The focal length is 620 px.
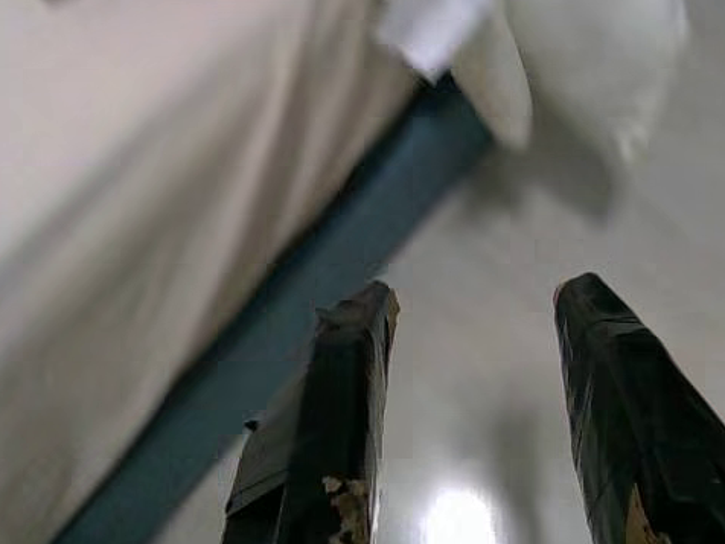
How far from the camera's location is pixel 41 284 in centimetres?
33.6

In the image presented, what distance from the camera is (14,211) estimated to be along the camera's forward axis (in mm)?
323

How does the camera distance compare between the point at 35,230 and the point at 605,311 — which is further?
the point at 35,230

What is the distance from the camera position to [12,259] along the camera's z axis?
1.065 ft

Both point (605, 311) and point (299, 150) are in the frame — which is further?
point (299, 150)

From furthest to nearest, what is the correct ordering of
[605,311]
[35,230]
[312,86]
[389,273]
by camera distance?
[389,273]
[312,86]
[35,230]
[605,311]

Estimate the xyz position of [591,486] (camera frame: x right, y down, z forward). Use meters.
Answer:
(0.030, 0.028, 0.080)

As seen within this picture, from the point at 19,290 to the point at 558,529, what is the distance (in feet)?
1.74

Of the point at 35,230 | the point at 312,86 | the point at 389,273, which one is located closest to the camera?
the point at 35,230

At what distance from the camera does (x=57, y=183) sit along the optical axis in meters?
0.33

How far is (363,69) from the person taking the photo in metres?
0.42

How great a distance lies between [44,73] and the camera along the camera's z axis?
35.1 centimetres

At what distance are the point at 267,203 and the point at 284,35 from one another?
0.371 feet

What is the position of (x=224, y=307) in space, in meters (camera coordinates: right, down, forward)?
(-0.100, 0.025, 0.465)

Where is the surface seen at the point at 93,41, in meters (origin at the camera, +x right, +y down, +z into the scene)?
(-0.152, -0.131, 0.355)

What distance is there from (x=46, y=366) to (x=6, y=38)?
0.623 feet

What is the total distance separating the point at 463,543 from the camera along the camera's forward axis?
63.1 cm

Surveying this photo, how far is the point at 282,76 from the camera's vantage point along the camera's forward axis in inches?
14.62

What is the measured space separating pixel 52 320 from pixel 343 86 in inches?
8.93

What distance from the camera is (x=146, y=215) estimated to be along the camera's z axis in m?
0.36

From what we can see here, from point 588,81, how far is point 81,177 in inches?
13.02

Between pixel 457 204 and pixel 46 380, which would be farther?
pixel 457 204

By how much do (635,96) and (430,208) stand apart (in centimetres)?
36.8
